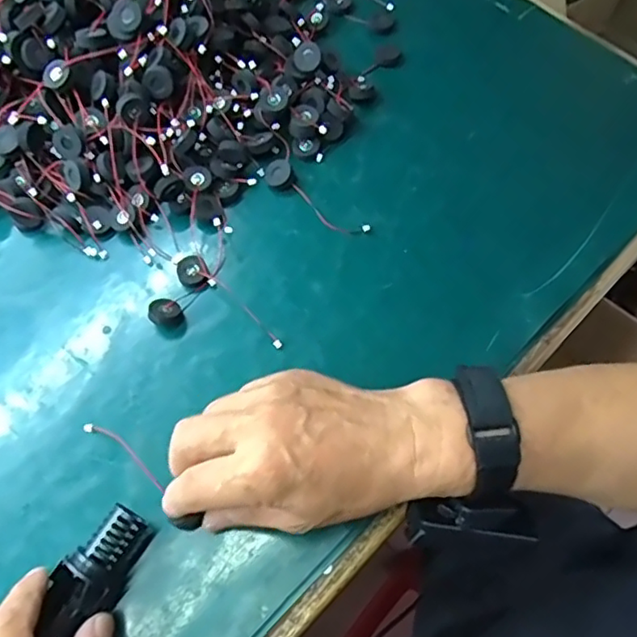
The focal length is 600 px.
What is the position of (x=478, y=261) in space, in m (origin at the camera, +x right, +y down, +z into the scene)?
(0.115, -0.041, 0.427)

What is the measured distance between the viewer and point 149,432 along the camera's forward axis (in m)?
0.374

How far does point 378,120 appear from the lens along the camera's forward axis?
1.574 feet

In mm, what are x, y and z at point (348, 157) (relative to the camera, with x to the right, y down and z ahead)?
(24, -125, 464)

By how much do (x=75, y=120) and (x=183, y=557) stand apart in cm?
30.4

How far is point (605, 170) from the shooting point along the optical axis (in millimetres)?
460

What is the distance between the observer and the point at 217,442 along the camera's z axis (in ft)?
1.016

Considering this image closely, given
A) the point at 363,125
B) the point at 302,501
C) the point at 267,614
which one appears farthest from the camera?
the point at 363,125

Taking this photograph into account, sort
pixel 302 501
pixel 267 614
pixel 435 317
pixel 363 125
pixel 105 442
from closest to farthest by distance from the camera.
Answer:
1. pixel 302 501
2. pixel 267 614
3. pixel 105 442
4. pixel 435 317
5. pixel 363 125

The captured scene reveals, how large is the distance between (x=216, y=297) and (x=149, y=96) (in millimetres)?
148

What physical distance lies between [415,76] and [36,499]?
42.0 centimetres

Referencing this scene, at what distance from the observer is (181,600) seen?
0.336m

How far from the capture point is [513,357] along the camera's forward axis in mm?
396

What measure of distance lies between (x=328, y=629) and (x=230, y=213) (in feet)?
2.759

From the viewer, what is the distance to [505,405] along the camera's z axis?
31.0 cm

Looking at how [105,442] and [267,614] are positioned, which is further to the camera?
[105,442]

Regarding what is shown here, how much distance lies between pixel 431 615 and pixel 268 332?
0.338 meters

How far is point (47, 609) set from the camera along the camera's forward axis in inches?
12.34

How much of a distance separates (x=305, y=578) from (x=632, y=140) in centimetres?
40.4

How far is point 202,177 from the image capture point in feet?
1.410

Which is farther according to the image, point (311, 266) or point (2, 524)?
point (311, 266)

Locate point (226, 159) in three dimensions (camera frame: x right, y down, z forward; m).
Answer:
(-0.067, -0.117, 0.439)

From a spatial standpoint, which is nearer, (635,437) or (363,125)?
(635,437)
